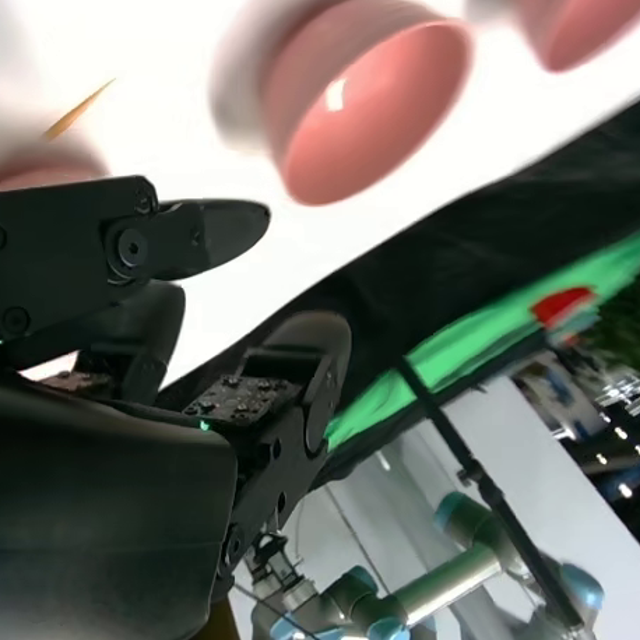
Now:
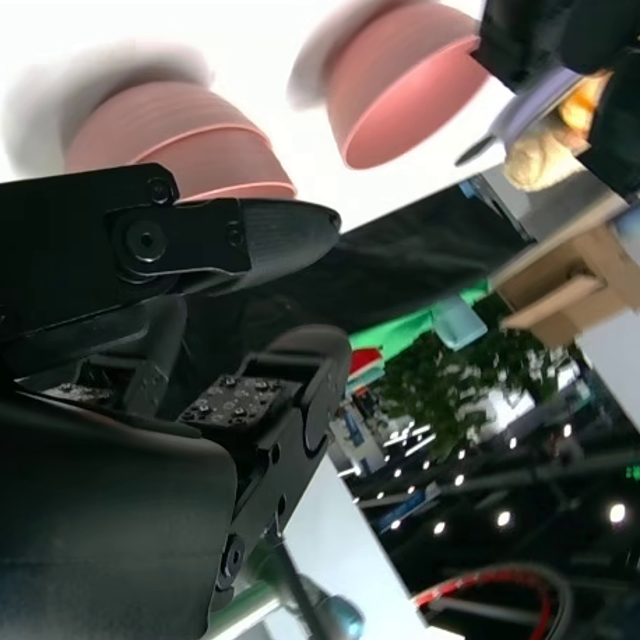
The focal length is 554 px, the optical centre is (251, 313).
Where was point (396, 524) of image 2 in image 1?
[628, 492]
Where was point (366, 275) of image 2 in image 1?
[566, 206]
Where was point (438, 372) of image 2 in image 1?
out of view
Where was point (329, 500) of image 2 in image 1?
[548, 463]
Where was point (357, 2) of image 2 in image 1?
out of view
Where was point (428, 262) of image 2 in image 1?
out of view
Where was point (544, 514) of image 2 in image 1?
out of view
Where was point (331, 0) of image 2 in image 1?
out of view
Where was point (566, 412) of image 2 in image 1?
out of view
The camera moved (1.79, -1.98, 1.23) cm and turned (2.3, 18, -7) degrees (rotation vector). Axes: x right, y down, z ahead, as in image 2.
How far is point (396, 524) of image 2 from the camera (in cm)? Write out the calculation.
Match in image 1: (628, 492)
Lens distortion: too large to triangulate
Depth by eye ~ 483.4 cm
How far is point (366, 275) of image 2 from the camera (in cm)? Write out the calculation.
Match in image 1: (566, 206)
Lens distortion: small
Corrected for the turn = (566, 206) rotated by (-2.3, -18, 7) degrees = (372, 264)
Parallax in y = 264 - 275 = -11 px
Pixels from centre = 264 - 313 = -49 px
Depth = (focal length * move down - pixels from centre * move ahead) / parallax = (554 * (-1.98) - (-49) * 1.23) / (-11) = (-1096.92 - (-60.27)) / (-11) = -1036.65 / (-11) = 94.2 cm
